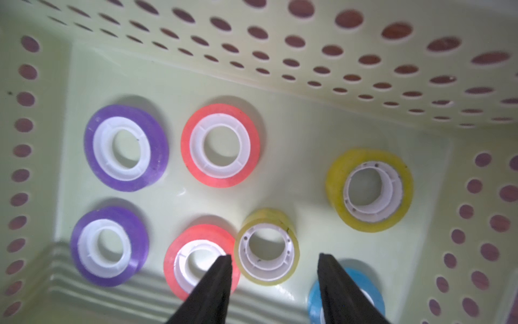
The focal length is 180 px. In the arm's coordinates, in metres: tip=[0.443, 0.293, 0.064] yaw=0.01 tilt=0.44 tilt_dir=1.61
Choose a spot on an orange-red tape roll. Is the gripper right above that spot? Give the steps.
Orange-red tape roll: at (204, 236)
Spot straight below the gripper: (274, 234)
Error right in the image: about -0.052 m
Error up in the image: about 0.000 m
Image right, in the arm's axes = (cos(yaw), sin(yaw)) = (cos(0.01), sin(0.01)) = (1.000, 0.010)
Image up, in the arm's axes = (-sin(yaw), cos(yaw)) = (-0.010, 1.000)
Move = error right * image right + error up * image up = -0.052 * (1.000, 0.010) + 0.000 * (-0.010, 1.000) = (-0.052, -0.001) m
New position = tip + move = (0.443, 0.293) + (-0.052, -0.001) = (0.391, 0.292) m
Length of the move = sqrt((-0.052)^2 + (-0.001)^2) = 0.052 m
Lined up (within 0.02 m)? 0.052 >= 0.02, so no
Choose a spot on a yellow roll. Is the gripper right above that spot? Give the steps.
Yellow roll: at (357, 158)
Spot straight below the gripper: (274, 234)
Error right in the image: about 0.053 m
Error up in the image: about 0.054 m
Image right, in the arm's axes = (cos(yaw), sin(yaw)) = (cos(0.01), sin(0.01)) = (1.000, 0.010)
Image up, in the arm's axes = (-sin(yaw), cos(yaw)) = (-0.010, 1.000)
Move = error right * image right + error up * image up = 0.053 * (1.000, 0.010) + 0.054 * (-0.010, 1.000) = (0.052, 0.055) m
New position = tip + move = (0.443, 0.293) + (0.052, 0.055) = (0.495, 0.348) m
Length of the move = sqrt(0.052^2 + 0.055^2) = 0.076 m
Lined up (within 0.02 m)? 0.076 >= 0.02, so no
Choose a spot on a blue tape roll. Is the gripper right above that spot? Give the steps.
Blue tape roll: at (315, 303)
Spot straight below the gripper: (274, 234)
Error right in the image: about 0.031 m
Error up in the image: about -0.046 m
Image right, in the arm's axes = (cos(yaw), sin(yaw)) = (cos(0.01), sin(0.01)) = (1.000, 0.010)
Image up, in the arm's axes = (-sin(yaw), cos(yaw)) = (-0.010, 1.000)
Move = error right * image right + error up * image up = 0.031 * (1.000, 0.010) + (-0.046) * (-0.010, 1.000) = (0.031, -0.046) m
New position = tip + move = (0.443, 0.293) + (0.031, -0.046) = (0.474, 0.247) m
Length of the move = sqrt(0.031^2 + (-0.046)^2) = 0.055 m
Lined up (within 0.02 m)? 0.055 >= 0.02, so no
